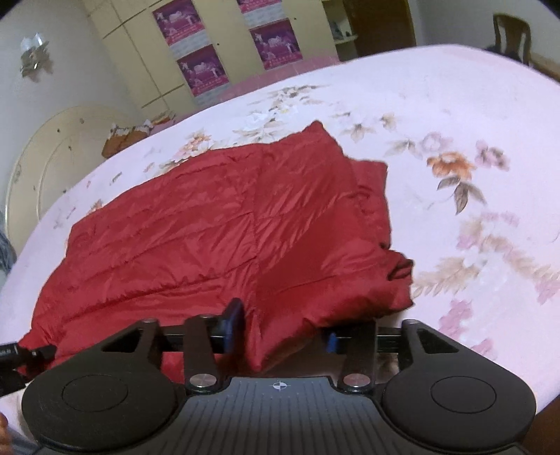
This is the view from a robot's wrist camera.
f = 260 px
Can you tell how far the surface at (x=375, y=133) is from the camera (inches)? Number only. 13
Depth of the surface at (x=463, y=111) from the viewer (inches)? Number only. 12
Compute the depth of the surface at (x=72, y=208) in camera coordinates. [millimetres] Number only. 603
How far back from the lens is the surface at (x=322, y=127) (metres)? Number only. 0.32
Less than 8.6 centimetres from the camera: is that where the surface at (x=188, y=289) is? nope
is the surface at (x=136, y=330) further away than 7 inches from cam nope
